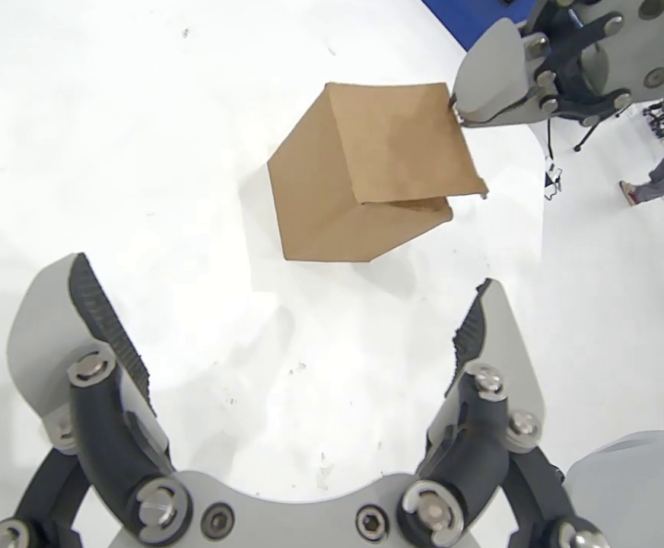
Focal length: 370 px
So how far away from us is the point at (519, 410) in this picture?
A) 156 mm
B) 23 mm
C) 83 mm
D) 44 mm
C
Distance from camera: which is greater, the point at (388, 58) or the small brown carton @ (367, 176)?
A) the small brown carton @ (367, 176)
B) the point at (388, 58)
B
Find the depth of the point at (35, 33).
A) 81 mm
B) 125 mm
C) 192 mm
C
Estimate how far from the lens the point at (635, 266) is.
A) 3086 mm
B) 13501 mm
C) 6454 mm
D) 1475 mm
A
